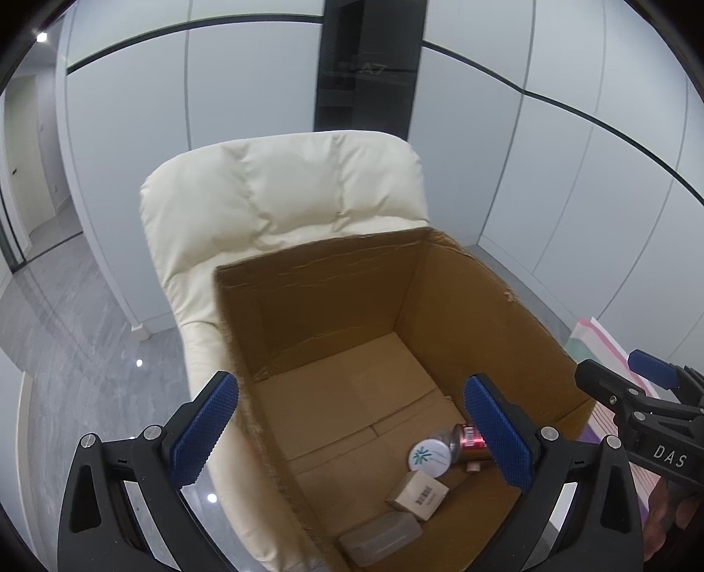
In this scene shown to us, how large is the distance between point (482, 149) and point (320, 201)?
109.0 cm

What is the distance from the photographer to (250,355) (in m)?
0.337

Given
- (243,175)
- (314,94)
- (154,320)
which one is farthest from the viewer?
(154,320)

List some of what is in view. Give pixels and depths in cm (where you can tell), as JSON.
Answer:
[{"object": "red can", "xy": [471, 442], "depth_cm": 27.2}, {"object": "box", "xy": [506, 308], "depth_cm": 26.7}, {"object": "cream chair", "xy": [282, 194], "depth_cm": 40.6}, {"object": "small carton", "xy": [418, 495], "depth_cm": 24.5}, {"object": "round white compact", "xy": [430, 458], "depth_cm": 29.5}, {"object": "clear case", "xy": [381, 539]}]

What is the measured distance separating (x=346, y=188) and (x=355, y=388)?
340 mm

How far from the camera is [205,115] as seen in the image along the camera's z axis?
531 mm

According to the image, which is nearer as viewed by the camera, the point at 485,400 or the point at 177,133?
the point at 485,400

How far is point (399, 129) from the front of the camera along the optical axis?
834mm

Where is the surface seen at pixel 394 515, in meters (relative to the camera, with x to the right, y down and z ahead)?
(0.050, 0.245, 0.228)

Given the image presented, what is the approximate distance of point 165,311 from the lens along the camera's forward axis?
2.835ft

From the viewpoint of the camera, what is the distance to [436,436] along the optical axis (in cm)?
33.1

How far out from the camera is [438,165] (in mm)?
1030

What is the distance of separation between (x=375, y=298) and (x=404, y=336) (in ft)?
0.368

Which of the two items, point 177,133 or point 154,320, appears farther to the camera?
point 154,320

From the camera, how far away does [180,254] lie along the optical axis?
0.312 metres

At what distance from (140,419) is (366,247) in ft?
3.074

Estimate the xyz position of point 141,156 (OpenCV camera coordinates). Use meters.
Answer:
(-0.575, -0.388, 0.502)

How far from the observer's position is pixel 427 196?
1.126m
